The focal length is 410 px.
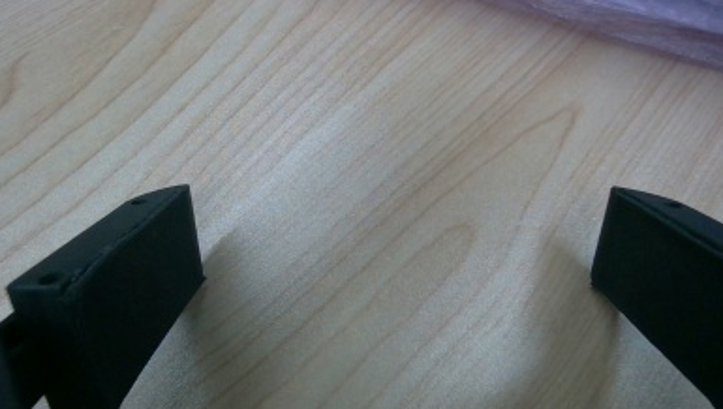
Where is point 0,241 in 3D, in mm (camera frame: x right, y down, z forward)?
(-89, 9, 100)

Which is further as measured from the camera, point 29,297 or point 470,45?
point 470,45

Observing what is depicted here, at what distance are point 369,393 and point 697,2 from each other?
151 millimetres

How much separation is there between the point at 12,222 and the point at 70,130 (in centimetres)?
2.8

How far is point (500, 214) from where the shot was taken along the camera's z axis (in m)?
0.102

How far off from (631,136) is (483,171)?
44 mm

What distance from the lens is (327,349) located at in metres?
0.090

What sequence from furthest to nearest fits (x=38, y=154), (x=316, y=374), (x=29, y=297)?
1. (x=38, y=154)
2. (x=316, y=374)
3. (x=29, y=297)

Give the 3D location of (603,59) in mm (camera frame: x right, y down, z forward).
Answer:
(74, -44, 122)

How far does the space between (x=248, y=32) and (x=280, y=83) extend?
2.3 centimetres

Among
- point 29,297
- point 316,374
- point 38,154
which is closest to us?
point 29,297

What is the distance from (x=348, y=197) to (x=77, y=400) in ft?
0.218

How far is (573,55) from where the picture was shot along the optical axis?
0.123 metres

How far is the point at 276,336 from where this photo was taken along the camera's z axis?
91 mm

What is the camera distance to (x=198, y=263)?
0.293 feet

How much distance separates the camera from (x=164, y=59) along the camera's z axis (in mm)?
123

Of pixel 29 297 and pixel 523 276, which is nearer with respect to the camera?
pixel 29 297

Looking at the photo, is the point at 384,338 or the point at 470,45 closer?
the point at 384,338

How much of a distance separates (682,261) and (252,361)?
8.3cm

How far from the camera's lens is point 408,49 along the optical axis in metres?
0.123

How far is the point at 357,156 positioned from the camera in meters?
0.109

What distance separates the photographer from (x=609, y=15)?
0.416 feet

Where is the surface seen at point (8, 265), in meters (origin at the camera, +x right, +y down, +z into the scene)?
(-0.084, 0.015, 0.097)
